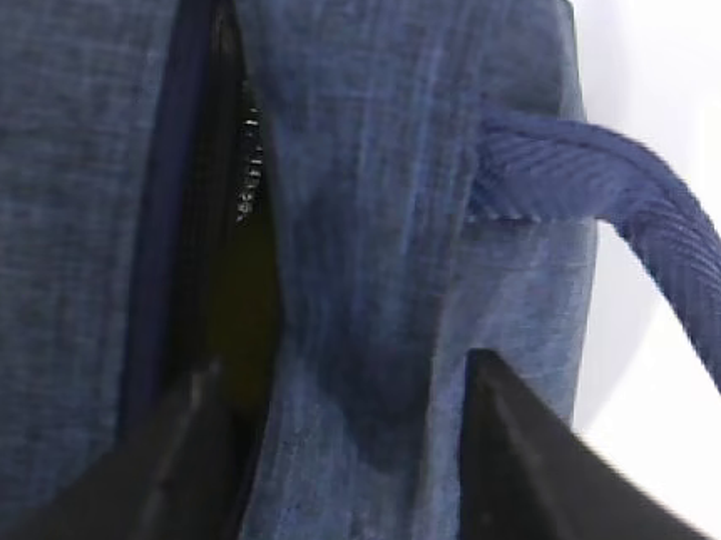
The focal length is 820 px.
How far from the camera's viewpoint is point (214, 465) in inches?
4.16

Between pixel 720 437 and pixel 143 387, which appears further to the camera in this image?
pixel 720 437

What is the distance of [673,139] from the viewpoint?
0.894 ft

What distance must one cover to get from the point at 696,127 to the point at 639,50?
0.104 feet

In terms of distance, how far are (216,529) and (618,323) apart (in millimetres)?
206

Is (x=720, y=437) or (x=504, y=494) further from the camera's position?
(x=720, y=437)

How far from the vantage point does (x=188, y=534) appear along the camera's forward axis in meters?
0.093

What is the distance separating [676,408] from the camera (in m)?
0.279

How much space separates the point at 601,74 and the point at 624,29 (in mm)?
16

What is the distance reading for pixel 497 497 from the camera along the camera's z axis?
0.314 ft

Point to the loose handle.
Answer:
(696, 286)

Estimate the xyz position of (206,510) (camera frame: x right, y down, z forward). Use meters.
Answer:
(-0.019, 0.029, 0.102)

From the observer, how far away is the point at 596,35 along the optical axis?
0.917 ft

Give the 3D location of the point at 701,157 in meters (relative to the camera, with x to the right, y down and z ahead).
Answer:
(0.111, -0.037, 0.269)

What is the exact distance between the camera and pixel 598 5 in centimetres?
27.8

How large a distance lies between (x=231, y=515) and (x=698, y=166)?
0.211m

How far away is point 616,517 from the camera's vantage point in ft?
0.258
